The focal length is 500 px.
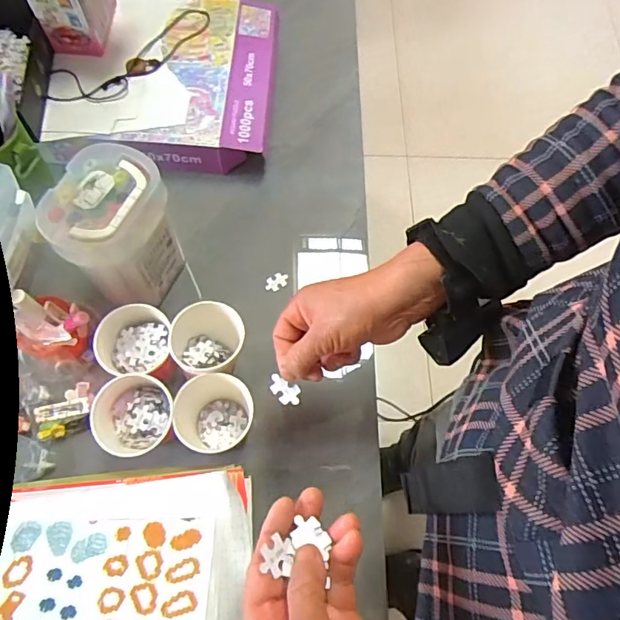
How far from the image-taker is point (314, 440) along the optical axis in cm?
53.7

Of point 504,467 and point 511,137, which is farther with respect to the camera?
point 511,137

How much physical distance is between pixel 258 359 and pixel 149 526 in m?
0.211

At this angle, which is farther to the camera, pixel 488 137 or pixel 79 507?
pixel 488 137

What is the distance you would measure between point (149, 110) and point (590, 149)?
498 mm

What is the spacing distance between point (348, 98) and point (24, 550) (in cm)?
65.6

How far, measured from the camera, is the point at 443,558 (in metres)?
0.347

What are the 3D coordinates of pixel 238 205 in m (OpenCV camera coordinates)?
(-0.091, -0.133, 0.632)

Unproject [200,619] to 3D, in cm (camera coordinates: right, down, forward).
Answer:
(-7.9, 22.2, 35.8)

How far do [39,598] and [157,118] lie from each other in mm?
511

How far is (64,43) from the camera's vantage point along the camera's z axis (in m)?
0.618

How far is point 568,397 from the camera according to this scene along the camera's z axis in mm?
243

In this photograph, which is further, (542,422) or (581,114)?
(581,114)

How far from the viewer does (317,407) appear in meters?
0.547

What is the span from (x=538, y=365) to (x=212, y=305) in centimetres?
31.6

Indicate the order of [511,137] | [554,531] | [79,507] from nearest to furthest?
[554,531] → [79,507] → [511,137]

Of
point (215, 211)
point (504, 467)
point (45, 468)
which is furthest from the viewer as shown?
point (215, 211)

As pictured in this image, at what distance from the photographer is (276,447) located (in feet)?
1.744

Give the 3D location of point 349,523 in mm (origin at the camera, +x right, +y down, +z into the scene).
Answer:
(24, 130, 303)

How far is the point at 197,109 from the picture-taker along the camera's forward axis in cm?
62.3

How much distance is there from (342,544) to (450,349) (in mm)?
174

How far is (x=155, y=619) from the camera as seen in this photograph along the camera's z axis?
0.358 m

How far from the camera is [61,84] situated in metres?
0.621
